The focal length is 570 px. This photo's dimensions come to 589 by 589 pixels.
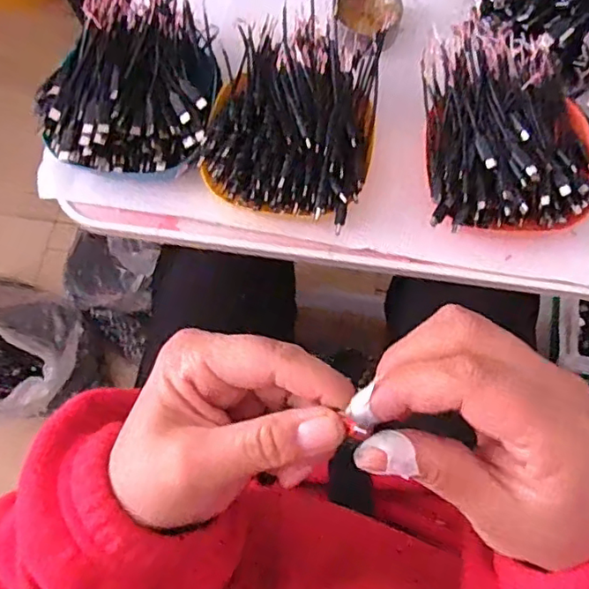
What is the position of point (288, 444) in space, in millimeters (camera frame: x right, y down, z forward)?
(-2, 57, 217)

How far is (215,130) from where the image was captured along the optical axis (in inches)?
18.12

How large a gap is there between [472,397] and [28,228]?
4.494ft

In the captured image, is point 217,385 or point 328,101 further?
point 328,101

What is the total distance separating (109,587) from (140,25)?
437 mm

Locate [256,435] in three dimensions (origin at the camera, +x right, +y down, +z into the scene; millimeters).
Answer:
(-14, 53, 218)

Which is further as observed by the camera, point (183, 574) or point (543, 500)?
point (183, 574)

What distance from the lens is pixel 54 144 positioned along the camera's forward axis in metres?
0.470

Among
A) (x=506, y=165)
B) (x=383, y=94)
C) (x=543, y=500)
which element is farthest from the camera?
(x=383, y=94)

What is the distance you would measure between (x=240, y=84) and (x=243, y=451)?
14.02 inches

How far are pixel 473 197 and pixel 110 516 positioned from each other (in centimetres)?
32.9

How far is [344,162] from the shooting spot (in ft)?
1.481

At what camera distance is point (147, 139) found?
458 mm

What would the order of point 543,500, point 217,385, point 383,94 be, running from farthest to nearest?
point 383,94, point 217,385, point 543,500

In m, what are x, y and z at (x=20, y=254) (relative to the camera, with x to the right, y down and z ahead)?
(-0.624, -0.092, 1.363)

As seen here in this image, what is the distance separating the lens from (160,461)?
0.227 metres

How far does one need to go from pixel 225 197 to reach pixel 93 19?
18.3 centimetres

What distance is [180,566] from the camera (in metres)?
0.251

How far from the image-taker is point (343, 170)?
1.477 feet

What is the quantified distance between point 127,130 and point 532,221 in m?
0.327

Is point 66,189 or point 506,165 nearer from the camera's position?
point 506,165

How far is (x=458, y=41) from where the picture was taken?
47.2 cm

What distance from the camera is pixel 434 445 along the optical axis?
0.206 metres
